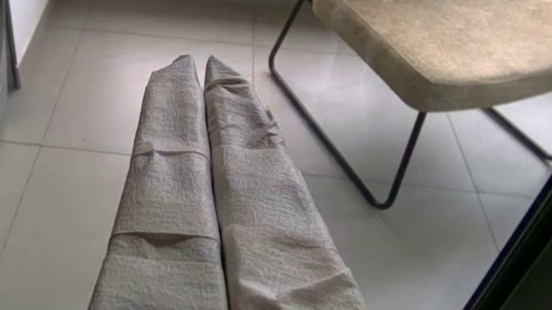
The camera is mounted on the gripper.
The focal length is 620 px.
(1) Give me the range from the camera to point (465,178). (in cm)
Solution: 170.5 centimetres
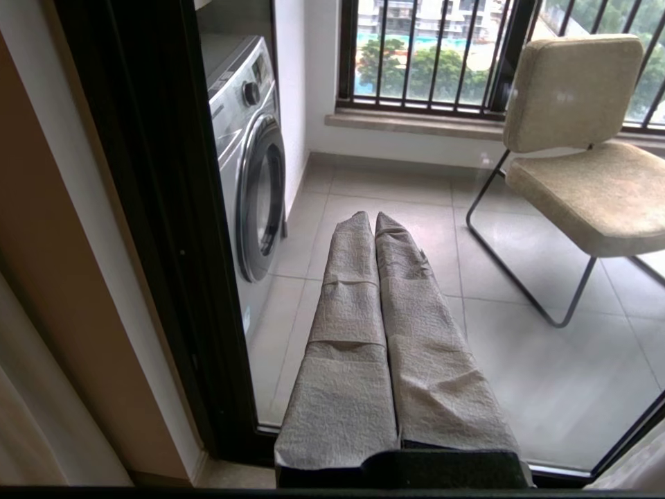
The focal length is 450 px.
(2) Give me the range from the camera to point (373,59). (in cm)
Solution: 194.8 centimetres
